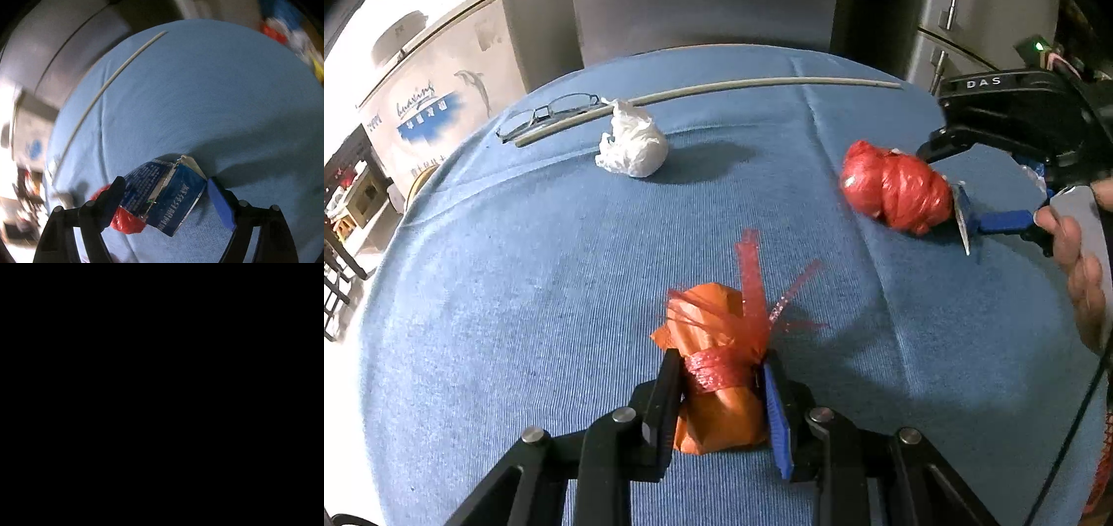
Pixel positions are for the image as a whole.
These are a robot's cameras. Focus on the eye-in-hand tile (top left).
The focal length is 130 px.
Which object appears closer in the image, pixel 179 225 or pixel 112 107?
pixel 179 225

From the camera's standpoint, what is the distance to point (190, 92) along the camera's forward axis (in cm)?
15.2

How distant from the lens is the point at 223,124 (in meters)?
0.120

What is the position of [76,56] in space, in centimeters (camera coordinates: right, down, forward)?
(-35.7, -32.6, 37.0)

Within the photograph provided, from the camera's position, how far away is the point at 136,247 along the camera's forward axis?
0.352ft

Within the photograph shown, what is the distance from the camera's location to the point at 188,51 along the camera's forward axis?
0.184m

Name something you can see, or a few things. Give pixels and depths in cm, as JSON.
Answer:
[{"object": "blue wrapper", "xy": [175, 202], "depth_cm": 9.2}]

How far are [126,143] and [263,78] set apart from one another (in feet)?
0.680

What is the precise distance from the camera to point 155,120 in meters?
0.159

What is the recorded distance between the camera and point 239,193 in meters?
0.090

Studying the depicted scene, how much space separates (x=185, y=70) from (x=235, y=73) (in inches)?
2.82

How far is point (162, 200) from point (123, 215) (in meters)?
0.038

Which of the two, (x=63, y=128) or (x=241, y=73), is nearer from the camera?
(x=241, y=73)

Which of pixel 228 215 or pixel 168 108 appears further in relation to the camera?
pixel 168 108

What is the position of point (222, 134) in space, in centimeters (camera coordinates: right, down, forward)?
(6.1, 0.2, 11.8)

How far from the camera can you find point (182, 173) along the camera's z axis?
104mm

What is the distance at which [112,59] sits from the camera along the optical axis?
0.314 meters

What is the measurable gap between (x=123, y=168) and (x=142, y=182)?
63 millimetres
